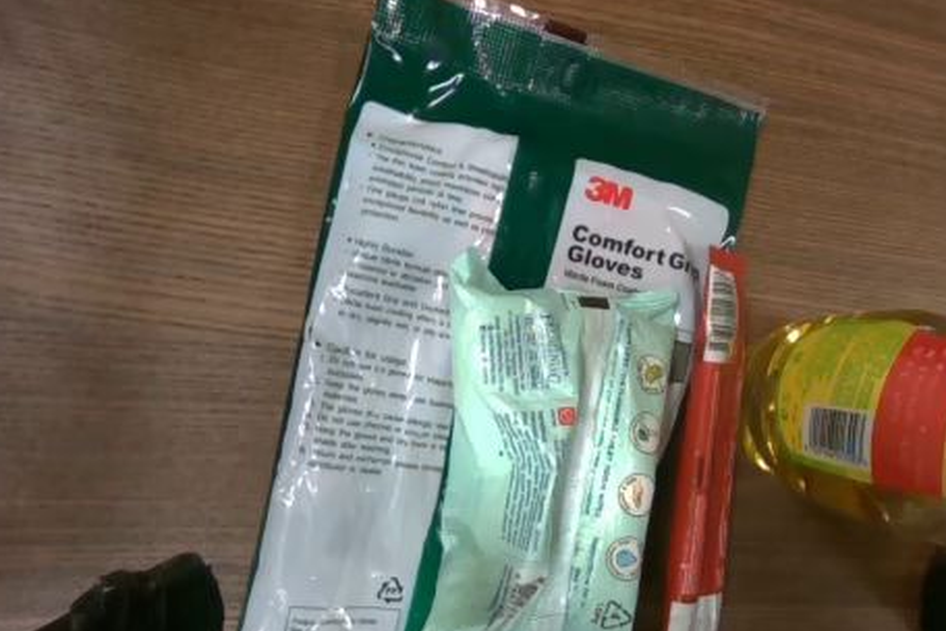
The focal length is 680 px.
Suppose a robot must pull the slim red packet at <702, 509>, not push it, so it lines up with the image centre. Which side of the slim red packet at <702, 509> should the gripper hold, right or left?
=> left
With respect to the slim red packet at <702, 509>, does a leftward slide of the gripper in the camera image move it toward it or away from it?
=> away from it
